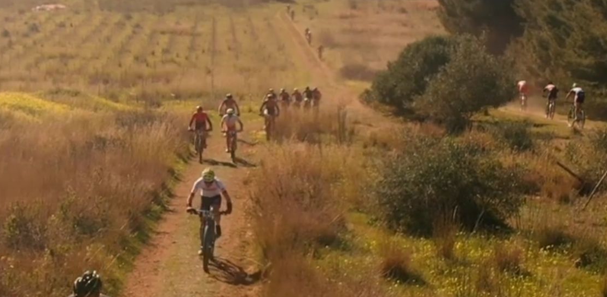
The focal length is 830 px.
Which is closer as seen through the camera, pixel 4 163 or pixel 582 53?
pixel 4 163

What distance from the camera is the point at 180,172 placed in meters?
21.4

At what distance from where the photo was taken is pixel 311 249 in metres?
13.2

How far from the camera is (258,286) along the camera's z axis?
12.5m

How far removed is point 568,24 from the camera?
140 feet

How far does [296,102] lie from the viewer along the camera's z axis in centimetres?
3241

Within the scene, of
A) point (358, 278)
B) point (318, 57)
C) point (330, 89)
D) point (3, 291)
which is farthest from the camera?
point (318, 57)

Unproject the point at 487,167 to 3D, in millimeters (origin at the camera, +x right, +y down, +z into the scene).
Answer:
(3579, 367, 16348)

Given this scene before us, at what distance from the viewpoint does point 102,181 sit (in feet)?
52.0

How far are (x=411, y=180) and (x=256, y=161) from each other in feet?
27.8

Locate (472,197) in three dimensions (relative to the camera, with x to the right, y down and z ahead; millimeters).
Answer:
(3224, 935, 16008)

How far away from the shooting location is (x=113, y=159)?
60.6 feet

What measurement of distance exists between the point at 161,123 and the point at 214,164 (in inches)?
136

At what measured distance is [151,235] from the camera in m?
15.1

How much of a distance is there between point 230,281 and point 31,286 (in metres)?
3.59

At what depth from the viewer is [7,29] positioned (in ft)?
207

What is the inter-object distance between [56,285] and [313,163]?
10.1m

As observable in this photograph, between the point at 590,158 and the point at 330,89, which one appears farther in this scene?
the point at 330,89

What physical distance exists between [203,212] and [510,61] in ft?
86.3

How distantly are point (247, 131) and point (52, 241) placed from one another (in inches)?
727

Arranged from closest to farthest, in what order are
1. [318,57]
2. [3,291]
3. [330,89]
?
[3,291]
[330,89]
[318,57]

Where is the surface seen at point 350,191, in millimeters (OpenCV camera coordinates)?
(1008, 933, 18108)

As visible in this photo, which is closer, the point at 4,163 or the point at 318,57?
the point at 4,163
